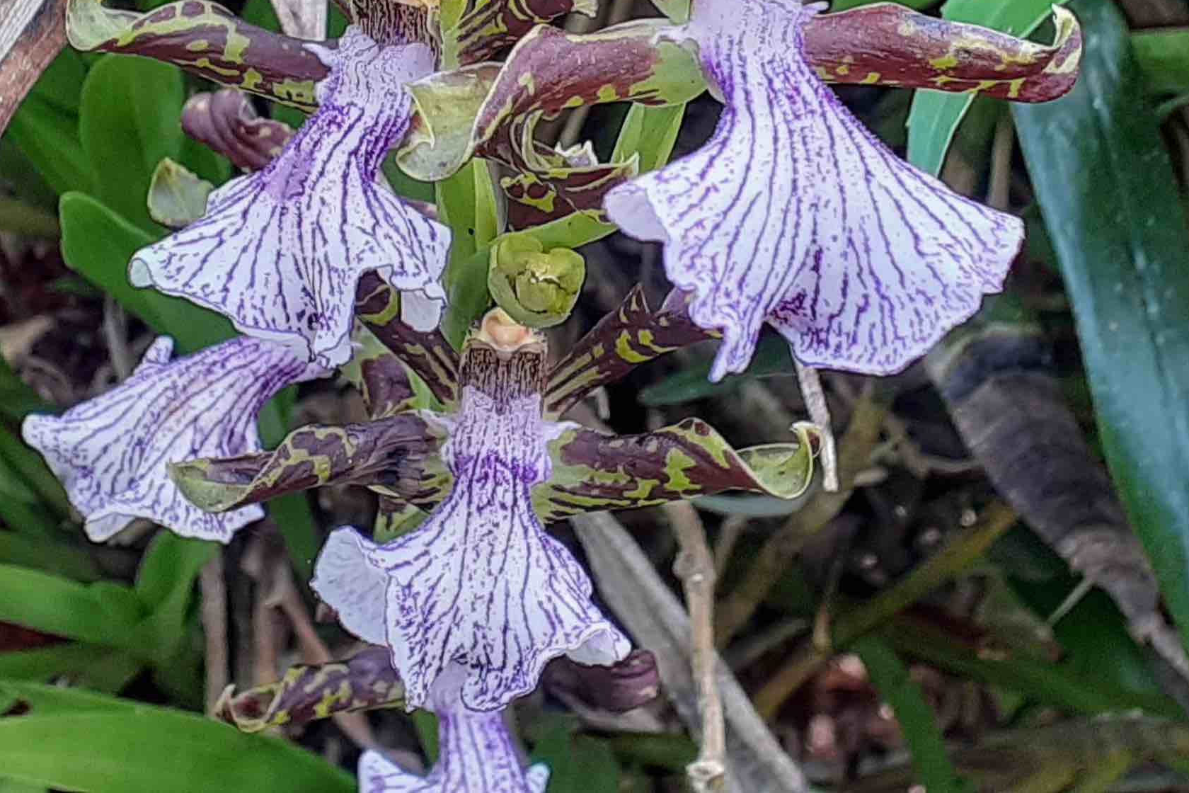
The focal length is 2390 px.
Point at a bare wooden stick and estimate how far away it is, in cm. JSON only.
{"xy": [700, 643], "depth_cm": 41.1}
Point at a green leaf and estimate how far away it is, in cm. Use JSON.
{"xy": [1147, 350], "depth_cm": 43.7}
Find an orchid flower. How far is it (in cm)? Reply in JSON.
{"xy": [765, 54], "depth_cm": 30.9}
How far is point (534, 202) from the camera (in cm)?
32.9
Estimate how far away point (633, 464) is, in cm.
34.3
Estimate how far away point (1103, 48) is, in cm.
46.0
